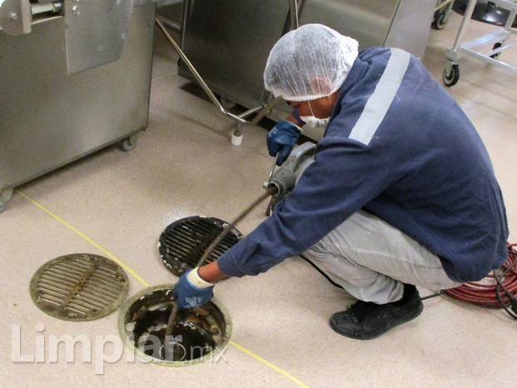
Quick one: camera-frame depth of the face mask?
~2.32 m
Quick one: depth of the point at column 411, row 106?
~2.11 m
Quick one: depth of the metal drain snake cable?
~2.49 m
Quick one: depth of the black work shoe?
~2.55 m
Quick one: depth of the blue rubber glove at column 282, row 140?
~2.64 m
